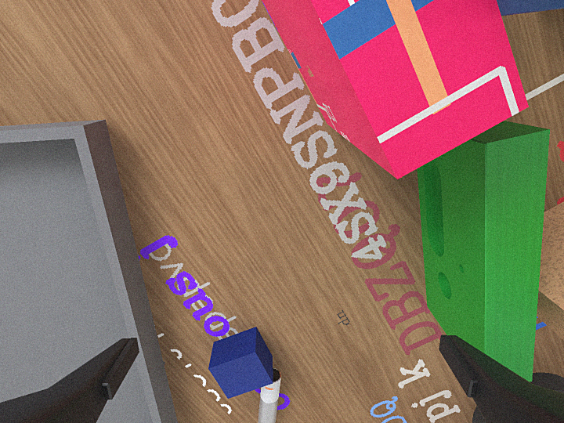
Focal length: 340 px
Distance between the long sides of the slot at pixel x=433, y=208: 0.022 m
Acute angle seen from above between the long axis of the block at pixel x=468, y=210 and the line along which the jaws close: 79 deg
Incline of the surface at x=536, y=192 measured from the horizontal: 0 deg
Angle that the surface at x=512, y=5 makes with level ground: 80 deg
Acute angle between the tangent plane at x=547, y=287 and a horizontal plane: 90 deg
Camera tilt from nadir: 22 deg
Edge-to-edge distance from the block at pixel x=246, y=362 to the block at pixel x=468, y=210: 0.121 m
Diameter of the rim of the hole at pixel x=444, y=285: 0.017 m
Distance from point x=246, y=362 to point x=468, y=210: 0.167 m
